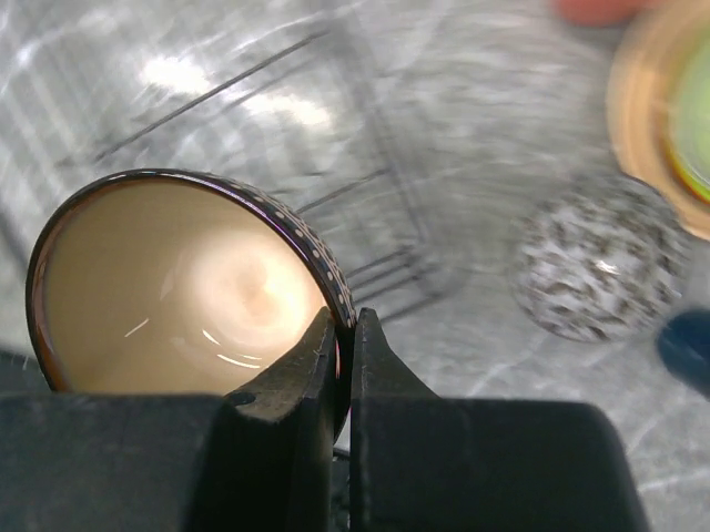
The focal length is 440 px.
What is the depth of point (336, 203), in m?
0.361
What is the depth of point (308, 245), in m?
0.126
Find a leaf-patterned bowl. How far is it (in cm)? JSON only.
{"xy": [163, 205], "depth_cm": 15.2}
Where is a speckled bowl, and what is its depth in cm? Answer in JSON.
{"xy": [600, 266], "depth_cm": 34.0}
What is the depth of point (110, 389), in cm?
16.4
